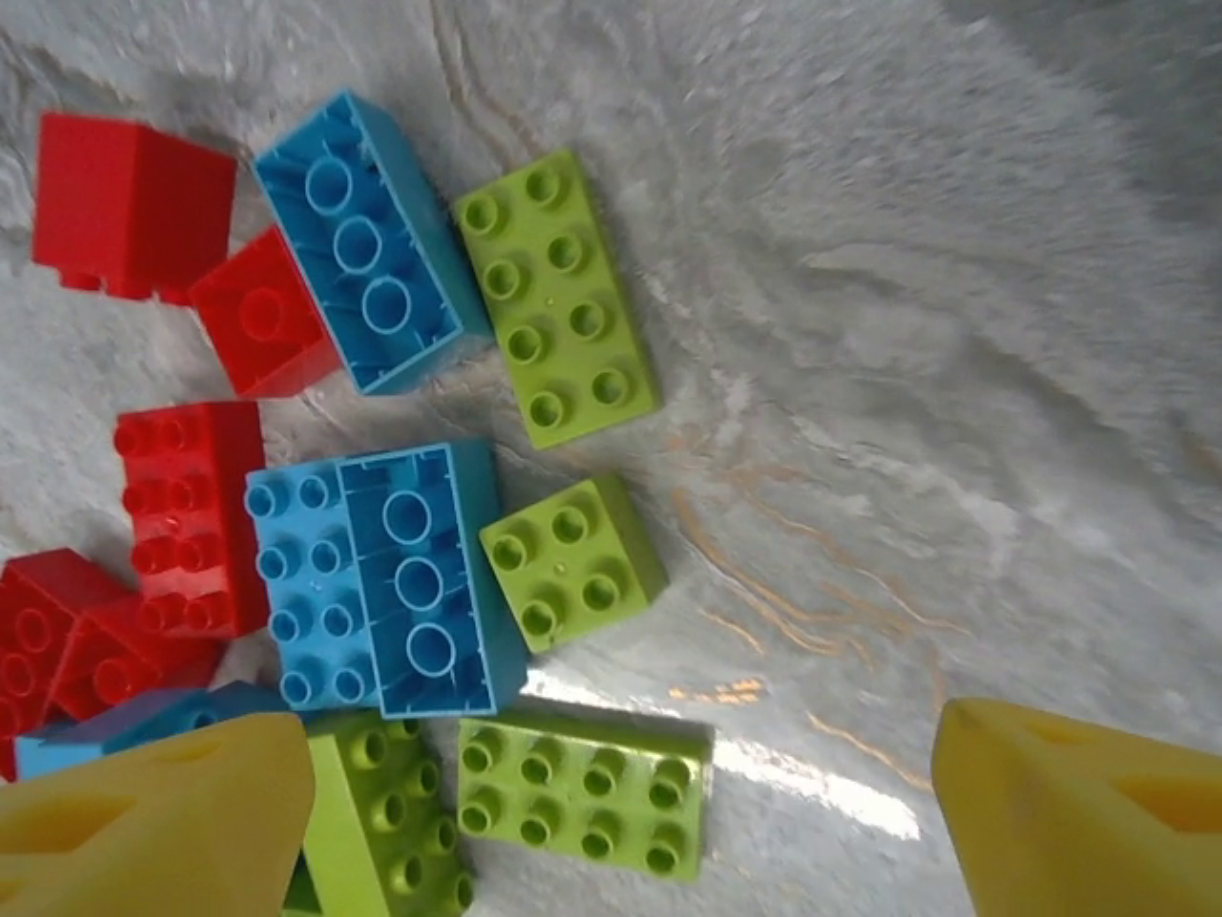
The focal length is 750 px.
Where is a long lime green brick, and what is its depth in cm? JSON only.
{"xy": [583, 793], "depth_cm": 17.8}
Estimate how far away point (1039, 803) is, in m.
0.07
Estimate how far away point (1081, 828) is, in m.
0.07
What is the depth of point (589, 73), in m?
0.18
